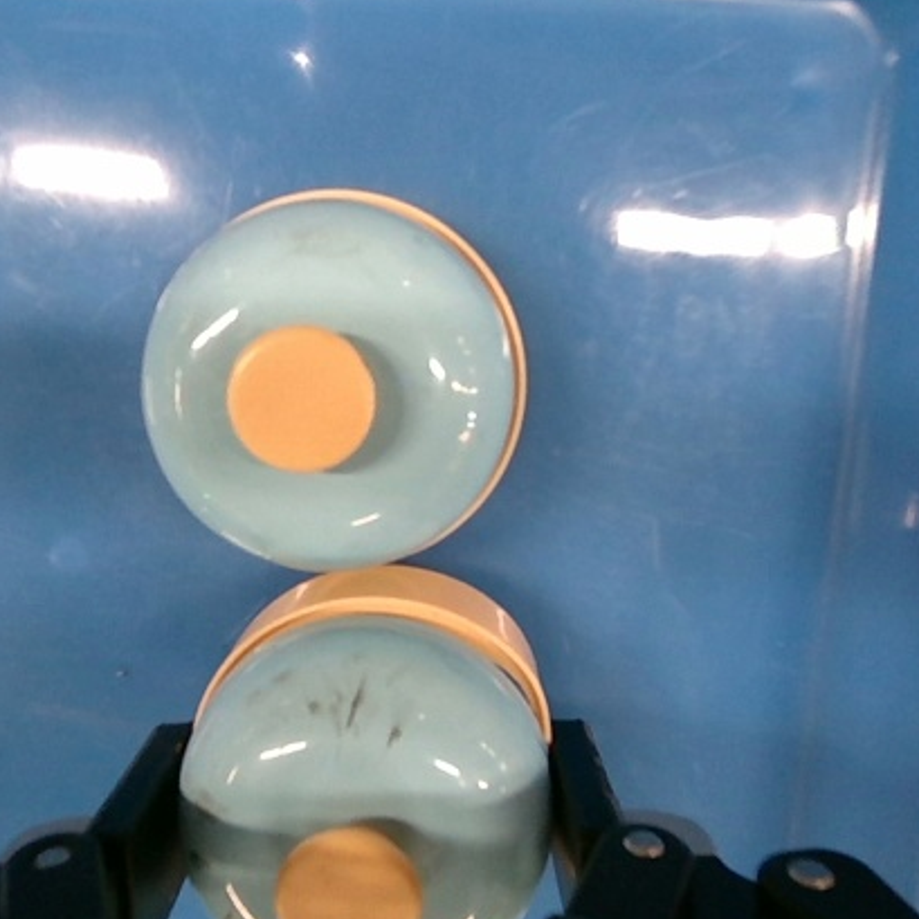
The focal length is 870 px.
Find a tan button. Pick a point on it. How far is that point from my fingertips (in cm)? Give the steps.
Where the fingertips would meet: at (370, 758), depth ≈ 16.4 cm
Tan button: at (299, 387), depth ≈ 11.9 cm
Ahead = object depth − fingertip depth = 11.9 − 16.4 = -4.5 cm
Right of the fingertips ≈ -0.7 cm
Down from the fingertips ≈ -6.7 cm
Straight-line distance = √(ahead² + right² + down²) = √((-4.5)² + (-0.7)² + (-6.7)²) = 8.1 cm
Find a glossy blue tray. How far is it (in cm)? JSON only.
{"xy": [785, 162], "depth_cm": 14.8}
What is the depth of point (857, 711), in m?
0.151
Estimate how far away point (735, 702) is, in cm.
16.2
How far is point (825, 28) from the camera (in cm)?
14.4
